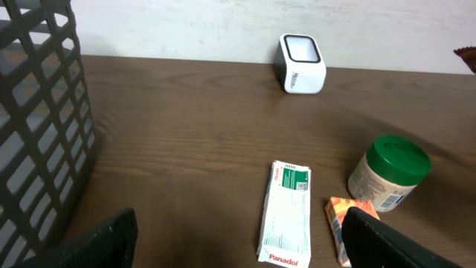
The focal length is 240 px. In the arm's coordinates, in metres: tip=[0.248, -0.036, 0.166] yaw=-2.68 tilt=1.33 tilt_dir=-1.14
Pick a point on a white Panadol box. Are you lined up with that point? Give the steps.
White Panadol box: at (285, 237)
Spot straight below the gripper: below the image
Error right in the image ≈ 0.070 m
Error up in the image ≈ 0.073 m
Image right, in the arm's axes = (cos(yaw), sin(yaw)) = (cos(-2.68), sin(-2.68)) = (-0.895, -0.445)
Image up, in the arm's axes = (-sin(yaw), cos(yaw)) = (0.445, -0.895)
Move = error right · image right + error up · image up = 0.070 · (-0.895, -0.445) + 0.073 · (0.445, -0.895) = (-0.030, -0.096) m
New position = tip + move = (0.248, -0.036) + (-0.030, -0.096) = (0.218, -0.132) m
Distance to move = √((-0.030)² + (-0.096)²) = 0.101 m
Lined up (within 0.02 m)? 0.101 ≥ 0.02, so no
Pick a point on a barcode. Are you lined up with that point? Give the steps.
Barcode: at (392, 198)
Spot straight below the gripper: below the image
Error right in the image ≈ 0.204 m
Error up in the image ≈ 0.122 m
Image right, in the arm's axes = (cos(yaw), sin(yaw)) = (cos(-2.68), sin(-2.68)) = (-0.895, -0.445)
Image up, in the arm's axes = (-sin(yaw), cos(yaw)) = (0.445, -0.895)
Move = error right · image right + error up · image up = 0.204 · (-0.895, -0.445) + 0.122 · (0.445, -0.895) = (-0.128, -0.200) m
New position = tip + move = (0.248, -0.036) + (-0.128, -0.200) = (0.120, -0.236) m
Distance to move = √((-0.128)² + (-0.200)²) = 0.237 m
Lined up (within 0.02 m)? 0.237 ≥ 0.02, so no
